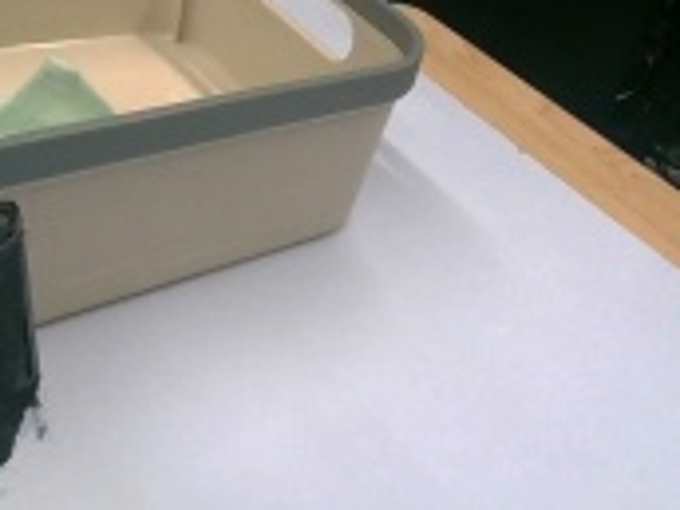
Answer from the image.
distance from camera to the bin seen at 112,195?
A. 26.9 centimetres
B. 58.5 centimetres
A
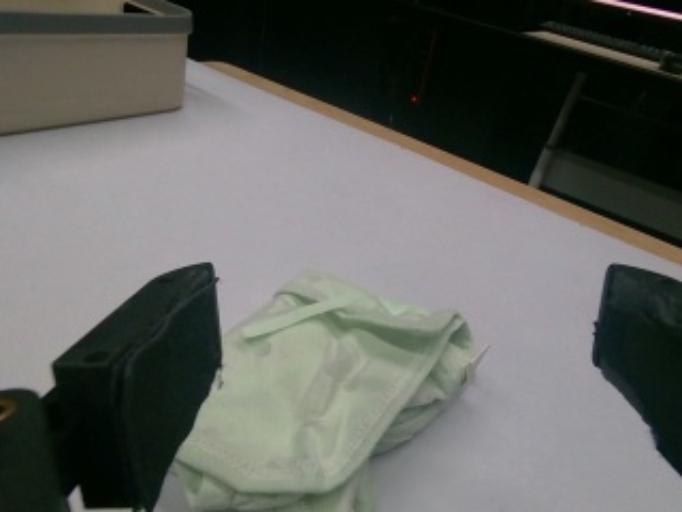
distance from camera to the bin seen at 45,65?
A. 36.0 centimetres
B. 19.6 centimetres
A
